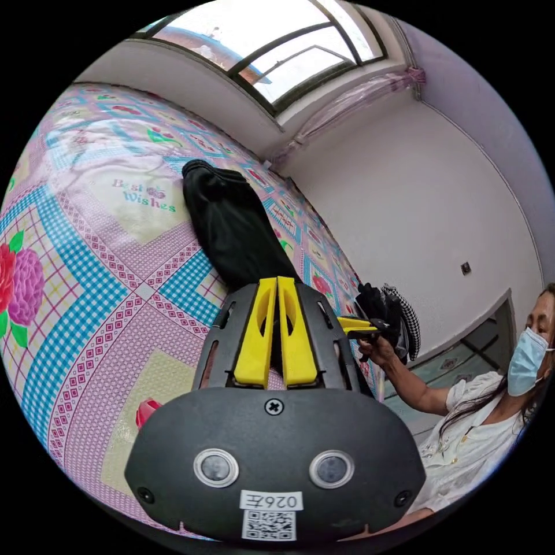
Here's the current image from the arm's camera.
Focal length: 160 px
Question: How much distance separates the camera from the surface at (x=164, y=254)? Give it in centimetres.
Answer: roughly 19.2 cm

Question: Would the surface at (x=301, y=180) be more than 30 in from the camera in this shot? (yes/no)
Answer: yes

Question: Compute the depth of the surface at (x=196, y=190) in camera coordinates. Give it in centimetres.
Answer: roughly 26.1 cm

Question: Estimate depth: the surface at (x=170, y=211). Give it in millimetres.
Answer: roughly 236 mm

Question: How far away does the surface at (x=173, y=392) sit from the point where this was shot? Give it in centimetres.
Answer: roughly 11.7 cm

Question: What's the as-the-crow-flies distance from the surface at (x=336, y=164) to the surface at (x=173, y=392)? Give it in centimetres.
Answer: roughly 191.0 cm

